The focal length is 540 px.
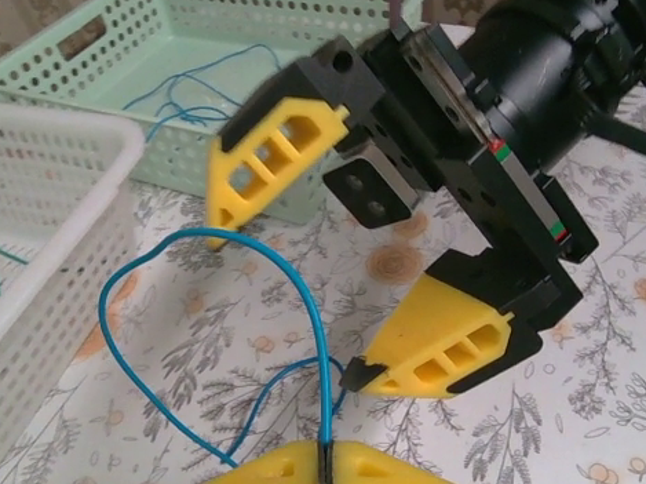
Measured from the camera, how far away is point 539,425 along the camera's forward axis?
285 millimetres

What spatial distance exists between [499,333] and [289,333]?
182 mm

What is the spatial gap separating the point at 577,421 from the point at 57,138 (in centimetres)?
37.0

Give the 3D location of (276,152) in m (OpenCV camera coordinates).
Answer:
(-0.014, -0.027, 0.165)

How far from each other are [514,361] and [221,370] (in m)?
0.197

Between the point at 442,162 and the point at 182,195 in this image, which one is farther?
the point at 182,195

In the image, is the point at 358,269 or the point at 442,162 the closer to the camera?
the point at 442,162

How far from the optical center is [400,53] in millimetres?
180

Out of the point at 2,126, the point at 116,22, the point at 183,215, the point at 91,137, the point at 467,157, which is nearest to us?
the point at 467,157

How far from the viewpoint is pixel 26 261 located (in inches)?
16.40

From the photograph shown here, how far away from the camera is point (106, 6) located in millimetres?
572

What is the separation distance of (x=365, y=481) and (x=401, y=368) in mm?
126

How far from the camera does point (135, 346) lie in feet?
1.157

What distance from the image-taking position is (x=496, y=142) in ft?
0.552

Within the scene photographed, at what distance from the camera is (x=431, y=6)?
25.71 inches

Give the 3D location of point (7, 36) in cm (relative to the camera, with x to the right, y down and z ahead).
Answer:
(-34.1, -22.1, 58.2)

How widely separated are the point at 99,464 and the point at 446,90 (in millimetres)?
274

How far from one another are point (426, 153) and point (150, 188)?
1.082 ft

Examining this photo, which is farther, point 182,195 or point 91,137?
point 182,195

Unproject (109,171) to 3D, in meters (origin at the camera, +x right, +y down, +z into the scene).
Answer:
(-0.124, -0.041, 0.311)

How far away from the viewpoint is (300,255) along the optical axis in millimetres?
392

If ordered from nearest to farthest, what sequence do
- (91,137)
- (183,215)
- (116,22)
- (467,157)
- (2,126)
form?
(467,157)
(91,137)
(2,126)
(183,215)
(116,22)

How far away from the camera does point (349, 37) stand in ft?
1.826
